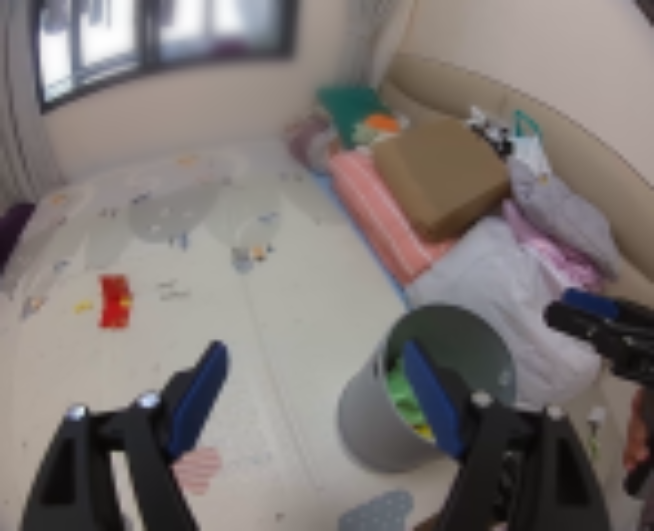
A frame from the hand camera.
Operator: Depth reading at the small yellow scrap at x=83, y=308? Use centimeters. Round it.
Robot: Roughly 57 cm.
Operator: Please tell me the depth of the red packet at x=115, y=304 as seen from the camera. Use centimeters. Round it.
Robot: Around 60 cm.
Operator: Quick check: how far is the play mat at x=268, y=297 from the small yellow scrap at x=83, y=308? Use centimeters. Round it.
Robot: Around 57 cm, point to point.
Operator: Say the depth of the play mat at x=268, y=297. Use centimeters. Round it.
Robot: It's about 70 cm away.
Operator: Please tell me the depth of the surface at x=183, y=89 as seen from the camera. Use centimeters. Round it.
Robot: Maybe 110 cm.
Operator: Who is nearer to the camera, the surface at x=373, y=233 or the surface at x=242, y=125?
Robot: The surface at x=373, y=233, by the look of it.
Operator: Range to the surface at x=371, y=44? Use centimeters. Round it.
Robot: Close to 117 cm.
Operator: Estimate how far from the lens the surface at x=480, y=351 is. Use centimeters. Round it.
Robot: About 40 cm.
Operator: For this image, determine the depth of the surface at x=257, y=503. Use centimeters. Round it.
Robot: Close to 36 cm.
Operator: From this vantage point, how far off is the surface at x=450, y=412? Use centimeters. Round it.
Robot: Approximately 7 cm.
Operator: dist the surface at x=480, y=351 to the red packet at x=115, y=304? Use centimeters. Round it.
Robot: Looks like 87 cm.
